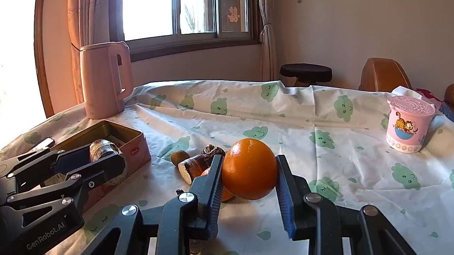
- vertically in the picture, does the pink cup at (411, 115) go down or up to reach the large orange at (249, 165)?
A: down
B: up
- A
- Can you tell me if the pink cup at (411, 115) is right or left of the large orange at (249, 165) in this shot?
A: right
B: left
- A
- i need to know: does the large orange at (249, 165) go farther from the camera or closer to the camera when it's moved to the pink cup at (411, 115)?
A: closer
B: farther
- B
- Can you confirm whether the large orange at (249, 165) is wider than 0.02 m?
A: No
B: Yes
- B
